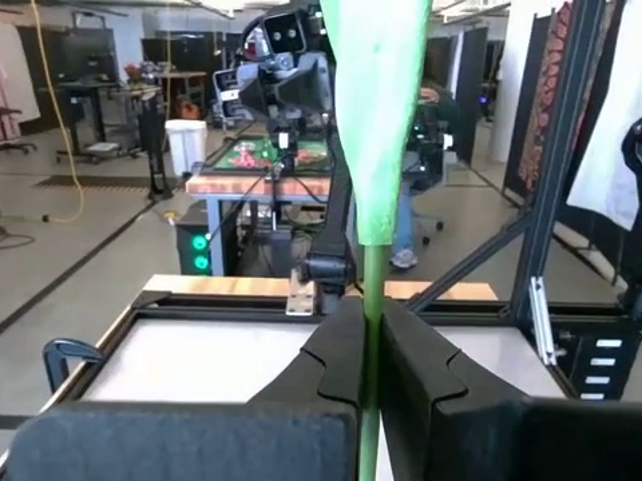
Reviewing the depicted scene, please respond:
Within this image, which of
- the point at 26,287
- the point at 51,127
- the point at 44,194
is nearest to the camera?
the point at 26,287

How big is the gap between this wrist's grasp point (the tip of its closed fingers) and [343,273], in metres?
0.675

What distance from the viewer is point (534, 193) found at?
2.377ft

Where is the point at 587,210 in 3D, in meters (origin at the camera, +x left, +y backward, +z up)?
(-1.820, -2.892, 0.205)

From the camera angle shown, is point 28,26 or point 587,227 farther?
point 28,26

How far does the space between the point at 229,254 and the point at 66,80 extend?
4.569 meters

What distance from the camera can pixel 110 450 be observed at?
3.5cm

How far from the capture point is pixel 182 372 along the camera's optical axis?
68.6 cm

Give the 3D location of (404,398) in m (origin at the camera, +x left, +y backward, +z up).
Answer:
(-0.015, -0.074, -0.027)

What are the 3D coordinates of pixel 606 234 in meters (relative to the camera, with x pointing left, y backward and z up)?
(-1.847, -2.736, 0.039)

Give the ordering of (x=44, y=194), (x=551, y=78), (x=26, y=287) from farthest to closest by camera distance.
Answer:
(x=44, y=194) > (x=551, y=78) > (x=26, y=287)

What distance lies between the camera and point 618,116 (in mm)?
2472

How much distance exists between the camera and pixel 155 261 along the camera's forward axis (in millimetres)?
3085

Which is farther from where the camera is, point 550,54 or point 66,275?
point 550,54

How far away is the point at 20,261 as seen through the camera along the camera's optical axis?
9.964 feet

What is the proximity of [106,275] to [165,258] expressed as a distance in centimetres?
40.2

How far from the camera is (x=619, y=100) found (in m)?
2.466

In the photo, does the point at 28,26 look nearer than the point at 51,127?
Yes

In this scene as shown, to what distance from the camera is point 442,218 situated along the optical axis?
3.880 metres

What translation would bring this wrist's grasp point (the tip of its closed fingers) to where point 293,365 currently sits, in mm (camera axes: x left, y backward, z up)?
(17, 40, 0)

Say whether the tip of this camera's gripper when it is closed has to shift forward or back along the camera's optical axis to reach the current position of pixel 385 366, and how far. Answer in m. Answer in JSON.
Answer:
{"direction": "back", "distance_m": 0.023}

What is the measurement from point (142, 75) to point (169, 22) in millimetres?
718

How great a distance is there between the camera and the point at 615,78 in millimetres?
2530

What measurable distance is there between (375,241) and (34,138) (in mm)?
7025

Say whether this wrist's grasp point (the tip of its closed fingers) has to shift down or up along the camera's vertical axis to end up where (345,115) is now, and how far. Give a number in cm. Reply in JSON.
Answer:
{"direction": "up", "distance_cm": 4.5}

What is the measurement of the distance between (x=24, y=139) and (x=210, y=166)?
5.074m

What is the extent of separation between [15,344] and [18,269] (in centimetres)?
95.5
